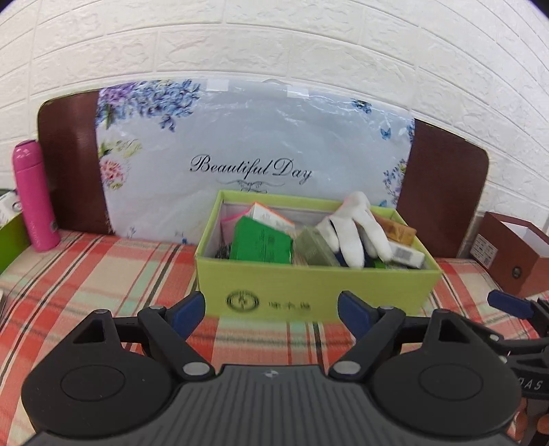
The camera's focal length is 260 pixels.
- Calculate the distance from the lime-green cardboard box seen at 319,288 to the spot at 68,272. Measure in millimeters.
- 354mm
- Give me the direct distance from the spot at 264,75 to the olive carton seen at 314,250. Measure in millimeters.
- 245mm
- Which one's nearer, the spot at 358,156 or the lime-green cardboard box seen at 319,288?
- The lime-green cardboard box seen at 319,288
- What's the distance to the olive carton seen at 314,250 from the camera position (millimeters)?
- 273mm
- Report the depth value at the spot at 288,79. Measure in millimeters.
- 309mm
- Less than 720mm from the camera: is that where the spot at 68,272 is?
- Yes
